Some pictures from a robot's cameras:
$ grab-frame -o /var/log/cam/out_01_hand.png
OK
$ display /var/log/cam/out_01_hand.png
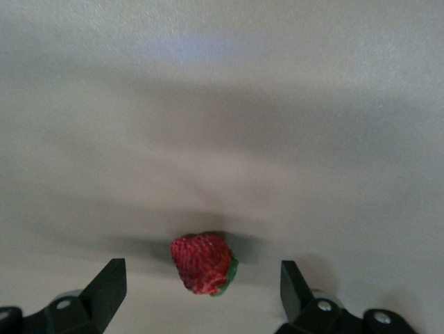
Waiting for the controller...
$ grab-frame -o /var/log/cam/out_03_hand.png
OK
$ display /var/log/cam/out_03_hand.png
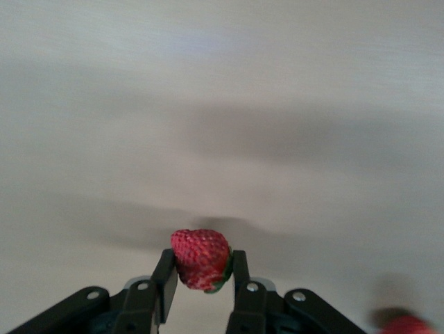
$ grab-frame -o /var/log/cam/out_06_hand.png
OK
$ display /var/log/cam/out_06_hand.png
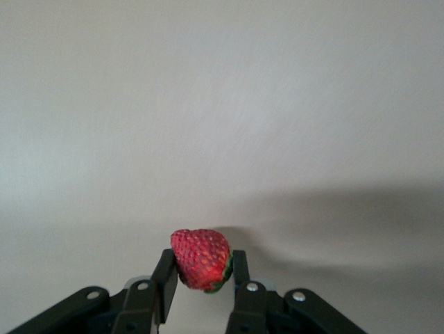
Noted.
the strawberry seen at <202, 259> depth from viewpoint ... 14.0 cm
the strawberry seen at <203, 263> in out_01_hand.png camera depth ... 14.1 cm
